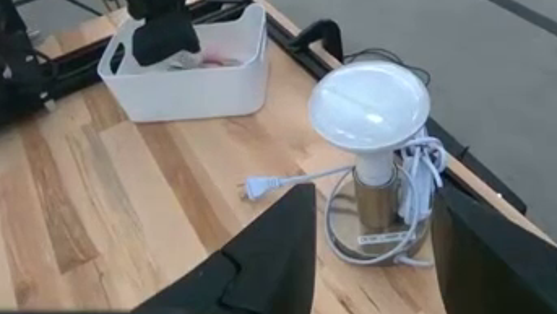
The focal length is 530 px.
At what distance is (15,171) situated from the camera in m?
0.668

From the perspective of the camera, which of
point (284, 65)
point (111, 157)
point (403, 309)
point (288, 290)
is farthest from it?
point (284, 65)

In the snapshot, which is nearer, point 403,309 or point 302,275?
point 302,275

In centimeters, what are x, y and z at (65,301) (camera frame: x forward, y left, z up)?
(53.1, 19.9, -13.5)

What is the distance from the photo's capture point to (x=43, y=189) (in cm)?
64.0

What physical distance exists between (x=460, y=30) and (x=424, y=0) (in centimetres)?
28.8

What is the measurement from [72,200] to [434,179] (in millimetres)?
399

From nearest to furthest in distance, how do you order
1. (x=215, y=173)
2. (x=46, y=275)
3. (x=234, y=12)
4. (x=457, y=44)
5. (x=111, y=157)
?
(x=46, y=275), (x=215, y=173), (x=111, y=157), (x=234, y=12), (x=457, y=44)

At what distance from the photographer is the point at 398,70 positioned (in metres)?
0.419

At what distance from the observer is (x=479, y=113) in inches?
71.72

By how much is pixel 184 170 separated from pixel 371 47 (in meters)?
1.709

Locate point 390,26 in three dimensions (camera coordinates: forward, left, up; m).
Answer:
(2.263, -0.495, 0.572)

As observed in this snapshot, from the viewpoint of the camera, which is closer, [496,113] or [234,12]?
[234,12]

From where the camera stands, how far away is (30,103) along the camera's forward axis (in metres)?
0.732

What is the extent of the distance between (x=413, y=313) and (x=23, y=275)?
384mm

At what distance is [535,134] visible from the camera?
1.705 metres

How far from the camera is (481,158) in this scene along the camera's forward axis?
1.676 metres

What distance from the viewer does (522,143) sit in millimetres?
1688

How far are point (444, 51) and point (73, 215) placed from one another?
180.1 centimetres

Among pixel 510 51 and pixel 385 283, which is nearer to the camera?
pixel 385 283

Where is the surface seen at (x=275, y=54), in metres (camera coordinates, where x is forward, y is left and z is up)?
(0.747, 0.003, 0.146)

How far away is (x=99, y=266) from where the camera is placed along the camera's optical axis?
0.552 m

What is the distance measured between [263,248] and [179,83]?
1.876 ft
